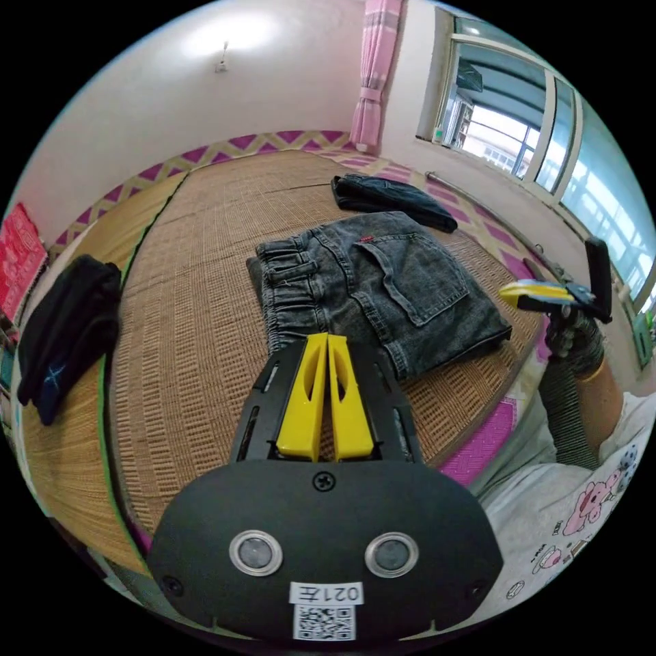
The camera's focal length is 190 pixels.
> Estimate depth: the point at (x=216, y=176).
25.3in
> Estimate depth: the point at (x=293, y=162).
29.7in
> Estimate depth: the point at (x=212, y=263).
10.9in
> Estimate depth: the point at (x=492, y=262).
14.3in
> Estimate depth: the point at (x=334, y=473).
1.9in
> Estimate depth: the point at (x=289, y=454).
2.4in
